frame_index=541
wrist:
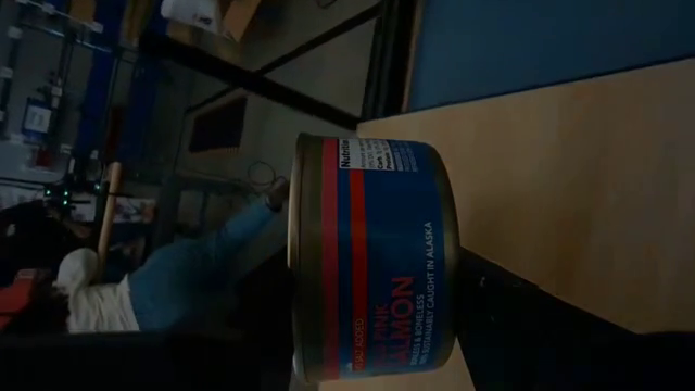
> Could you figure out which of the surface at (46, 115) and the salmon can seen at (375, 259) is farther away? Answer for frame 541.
The surface at (46, 115)
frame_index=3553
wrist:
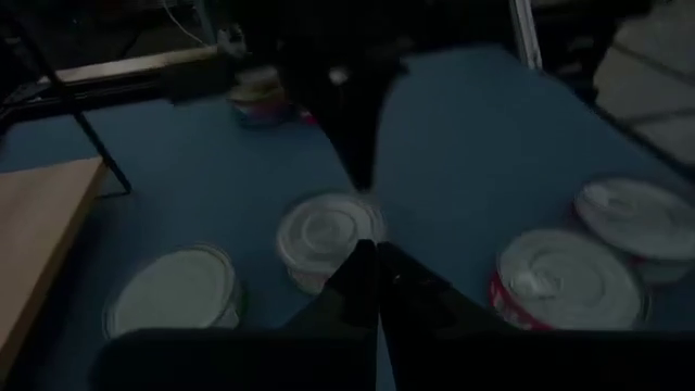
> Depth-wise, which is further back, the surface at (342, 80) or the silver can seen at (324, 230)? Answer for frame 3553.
The silver can seen at (324, 230)
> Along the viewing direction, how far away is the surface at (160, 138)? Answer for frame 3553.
43.3 cm
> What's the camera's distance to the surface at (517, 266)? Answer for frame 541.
13.4 cm
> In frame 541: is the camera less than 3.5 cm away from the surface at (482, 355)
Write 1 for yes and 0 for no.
0
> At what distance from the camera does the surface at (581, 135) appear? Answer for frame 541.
12.2 cm
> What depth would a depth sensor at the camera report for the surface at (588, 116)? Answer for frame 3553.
39.3 cm
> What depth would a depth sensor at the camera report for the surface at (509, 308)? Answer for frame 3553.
21.8 cm
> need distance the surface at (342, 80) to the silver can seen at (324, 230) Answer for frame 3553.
10.6 cm
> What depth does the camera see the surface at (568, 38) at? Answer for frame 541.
17.2 cm
